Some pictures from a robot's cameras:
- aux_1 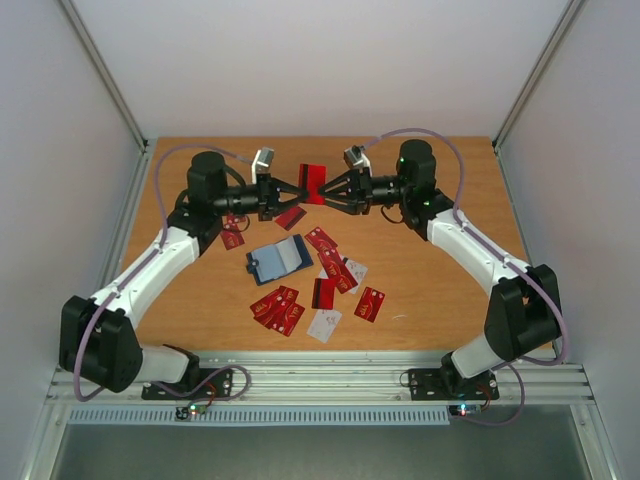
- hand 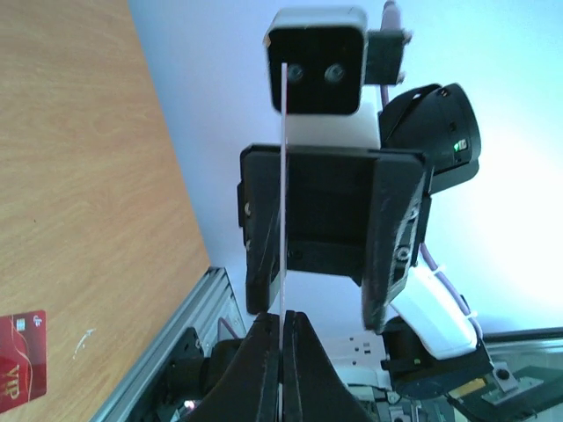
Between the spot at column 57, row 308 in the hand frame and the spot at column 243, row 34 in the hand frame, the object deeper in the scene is the spot at column 243, row 34 in the hand frame.
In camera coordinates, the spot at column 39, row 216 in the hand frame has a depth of 15 in.
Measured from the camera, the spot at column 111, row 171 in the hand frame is 20 in away.
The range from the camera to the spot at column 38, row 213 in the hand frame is 15 in.
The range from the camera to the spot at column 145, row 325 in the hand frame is 21 in.
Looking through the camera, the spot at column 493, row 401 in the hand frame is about 21 in away.
